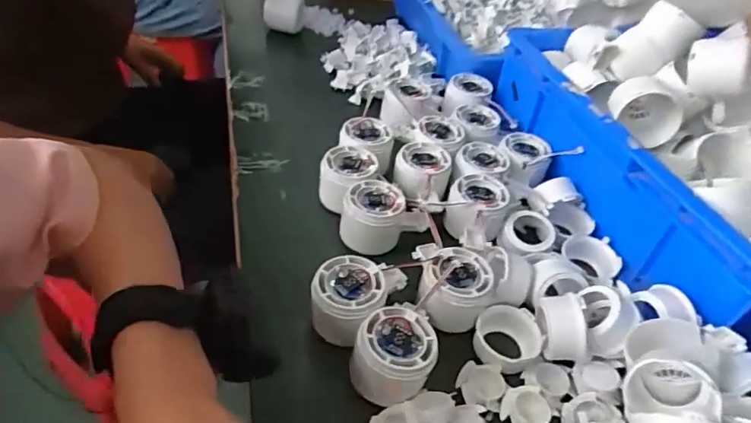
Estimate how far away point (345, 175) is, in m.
0.504
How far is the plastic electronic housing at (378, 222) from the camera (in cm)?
49.4
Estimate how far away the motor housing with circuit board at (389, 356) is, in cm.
38.2
